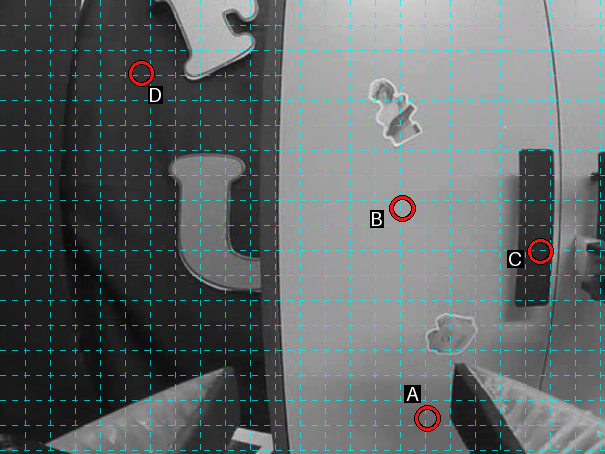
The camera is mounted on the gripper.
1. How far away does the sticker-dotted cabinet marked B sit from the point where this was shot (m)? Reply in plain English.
0.354 meters.
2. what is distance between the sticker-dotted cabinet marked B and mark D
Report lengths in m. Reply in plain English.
It's about 0.765 meters.
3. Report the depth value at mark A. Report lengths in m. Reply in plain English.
The camera is 0.372 meters from mark A.
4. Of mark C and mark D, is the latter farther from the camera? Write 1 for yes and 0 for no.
1
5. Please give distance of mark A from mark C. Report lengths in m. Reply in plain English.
I'd say 0.212 meters.
